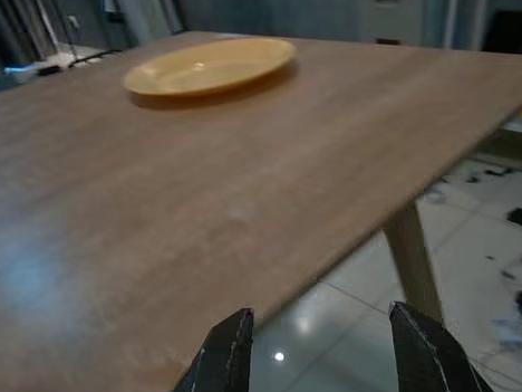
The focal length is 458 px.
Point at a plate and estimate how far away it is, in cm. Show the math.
Location: (209, 67)
Edges: (124, 86), (296, 52)
Apparent size = √((296 − 124)² + (86 − 52)²) = 175 px
Physical size ≈ 19.0 cm
Depth = focal length × physical size / apparent size = 458 × 19.0 / 175 = 49.7 cm
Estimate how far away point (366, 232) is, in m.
0.236
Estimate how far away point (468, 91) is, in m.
0.373
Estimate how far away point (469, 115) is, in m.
0.336
